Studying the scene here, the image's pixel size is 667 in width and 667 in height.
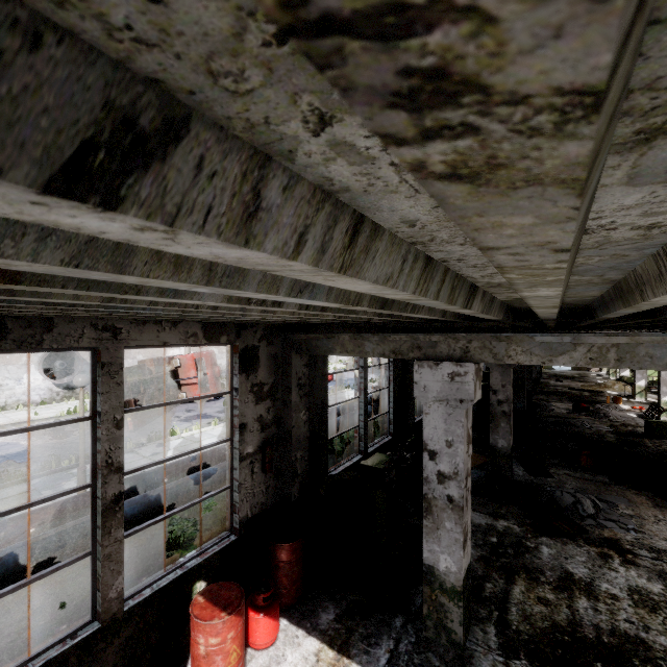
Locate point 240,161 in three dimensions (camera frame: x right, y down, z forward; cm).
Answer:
(-16, -30, 57)

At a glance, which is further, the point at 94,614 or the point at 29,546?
the point at 29,546

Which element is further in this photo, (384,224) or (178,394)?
(178,394)

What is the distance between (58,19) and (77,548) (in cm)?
731

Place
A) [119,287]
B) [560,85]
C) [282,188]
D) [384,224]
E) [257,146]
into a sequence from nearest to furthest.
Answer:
[560,85]
[257,146]
[282,188]
[384,224]
[119,287]

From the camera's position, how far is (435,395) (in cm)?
470

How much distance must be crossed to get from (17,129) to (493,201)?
1.78 ft

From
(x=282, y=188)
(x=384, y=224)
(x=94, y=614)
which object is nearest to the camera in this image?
(x=282, y=188)

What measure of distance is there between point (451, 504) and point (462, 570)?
859 millimetres

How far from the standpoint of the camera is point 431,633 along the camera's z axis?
4727mm

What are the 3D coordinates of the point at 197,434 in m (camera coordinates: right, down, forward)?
(-5.96, 4.41, 14.61)

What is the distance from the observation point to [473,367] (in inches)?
174

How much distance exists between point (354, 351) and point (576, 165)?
17.1ft

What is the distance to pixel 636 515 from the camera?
794 centimetres

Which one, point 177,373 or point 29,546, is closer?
point 29,546

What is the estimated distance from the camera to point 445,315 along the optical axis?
3738mm

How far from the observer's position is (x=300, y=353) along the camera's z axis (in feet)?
20.3

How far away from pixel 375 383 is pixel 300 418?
2365cm

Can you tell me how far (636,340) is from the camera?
139 inches

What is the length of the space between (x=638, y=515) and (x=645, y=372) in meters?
18.5

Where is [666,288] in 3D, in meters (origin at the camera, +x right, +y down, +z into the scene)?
(1.38, -0.19, 1.39)

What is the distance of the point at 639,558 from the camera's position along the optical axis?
21.1 ft

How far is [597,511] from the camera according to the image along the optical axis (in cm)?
795
